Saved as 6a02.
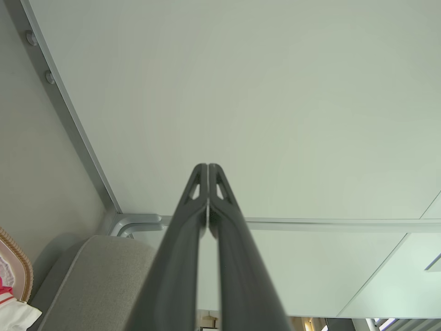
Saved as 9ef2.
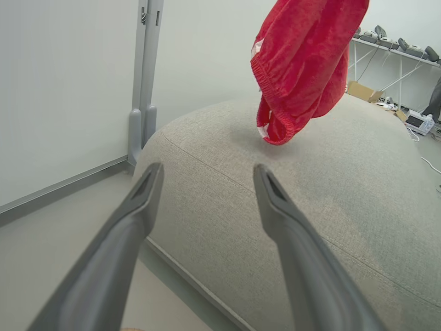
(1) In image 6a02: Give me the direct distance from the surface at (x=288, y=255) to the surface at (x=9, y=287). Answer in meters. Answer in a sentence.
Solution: The surface at (x=288, y=255) and the surface at (x=9, y=287) sit about 0.935 meters from each other.
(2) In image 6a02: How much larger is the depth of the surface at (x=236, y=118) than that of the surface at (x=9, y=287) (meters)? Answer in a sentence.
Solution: How much farther the surface at (x=236, y=118) is than the surface at (x=9, y=287) from the camera: 0.245 meters.
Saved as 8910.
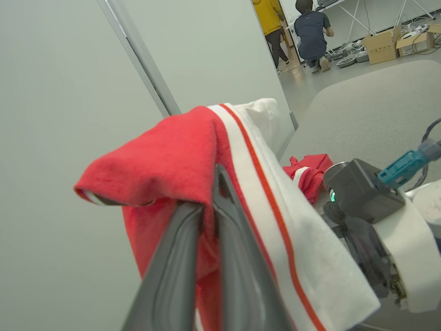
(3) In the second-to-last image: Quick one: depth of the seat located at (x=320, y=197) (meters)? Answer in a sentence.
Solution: The estimated depth of the seat located at (x=320, y=197) from the camera is 0.333 meters.
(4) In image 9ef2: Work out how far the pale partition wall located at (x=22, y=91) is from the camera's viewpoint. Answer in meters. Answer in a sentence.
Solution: The image puts the pale partition wall located at (x=22, y=91) at a depth of 0.379 meters.
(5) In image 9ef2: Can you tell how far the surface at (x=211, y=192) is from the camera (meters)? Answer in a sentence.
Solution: The image puts the surface at (x=211, y=192) at a depth of 0.345 meters.
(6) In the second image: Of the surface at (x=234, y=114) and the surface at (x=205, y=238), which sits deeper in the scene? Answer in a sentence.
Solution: Of the surface at (x=234, y=114) and the surface at (x=205, y=238), the more distant from the viewpoint is the surface at (x=234, y=114).
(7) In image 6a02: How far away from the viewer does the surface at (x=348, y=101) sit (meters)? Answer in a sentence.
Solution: The surface at (x=348, y=101) has a depth from the camera of 0.562 meters.
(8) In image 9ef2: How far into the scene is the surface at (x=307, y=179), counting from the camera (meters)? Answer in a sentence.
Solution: Seen from the camera, the surface at (x=307, y=179) lies at a depth of 0.354 meters.
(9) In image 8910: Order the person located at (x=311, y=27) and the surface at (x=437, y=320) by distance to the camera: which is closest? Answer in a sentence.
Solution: Between the person located at (x=311, y=27) and the surface at (x=437, y=320), the one that comes first in depth is the surface at (x=437, y=320).
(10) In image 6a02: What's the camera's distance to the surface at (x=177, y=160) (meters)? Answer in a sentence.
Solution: The camera is separated from the surface at (x=177, y=160) by 0.701 meters.
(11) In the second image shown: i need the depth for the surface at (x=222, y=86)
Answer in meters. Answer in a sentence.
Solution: By my estimate, the surface at (x=222, y=86) is 1.028 meters from the camera.
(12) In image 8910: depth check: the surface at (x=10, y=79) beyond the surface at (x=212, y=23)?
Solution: No.
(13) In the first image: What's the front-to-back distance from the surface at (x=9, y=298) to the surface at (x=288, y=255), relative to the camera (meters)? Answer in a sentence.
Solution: Along the optical axis, the surface at (x=288, y=255) is offset behind the surface at (x=9, y=298) by 0.666 meters.
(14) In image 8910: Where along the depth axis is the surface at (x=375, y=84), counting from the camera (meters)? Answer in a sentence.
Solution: Along the camera's viewing axis, the surface at (x=375, y=84) is 0.963 meters out.
